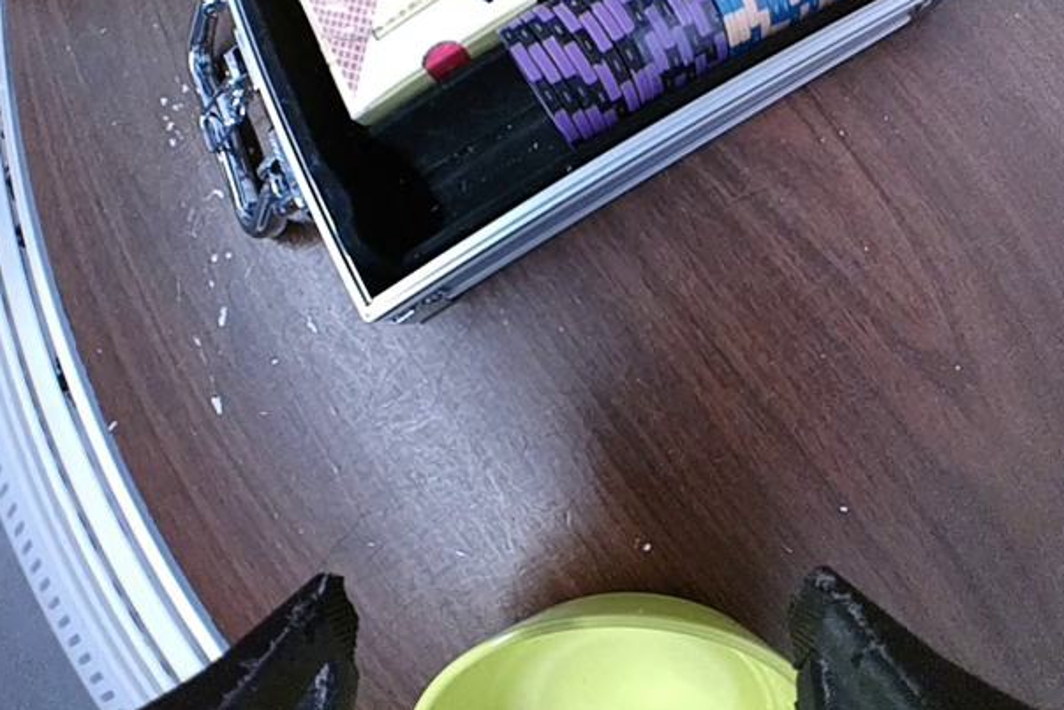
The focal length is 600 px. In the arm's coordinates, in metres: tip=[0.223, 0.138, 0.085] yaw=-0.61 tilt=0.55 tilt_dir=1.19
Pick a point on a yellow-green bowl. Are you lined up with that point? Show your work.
Yellow-green bowl: pixel (612, 654)
Going straight down, the gripper lands at: (610, 506)
Gap right in the image ~ 0.001 m
Gap up in the image ~ -0.049 m
Image right, in the arm's axes = (cos(yaw), sin(yaw)) = (cos(-0.61), sin(-0.61)) = (0.820, -0.573)
Image up, in the arm's axes = (-sin(yaw), cos(yaw)) = (0.573, 0.820)
Move = gap right * image right + gap up * image up = 0.001 * (0.820, -0.573) + (-0.049) * (0.573, 0.820) = (-0.027, -0.041) m
Target = tip + move = (0.223, 0.138) + (-0.027, -0.041) = (0.196, 0.097) m
Distance to move = sqrt((-0.027)**2 + (-0.041)**2) = 0.049 m
Lined up (within 0.02 m)? 0.049 >= 0.02, so no
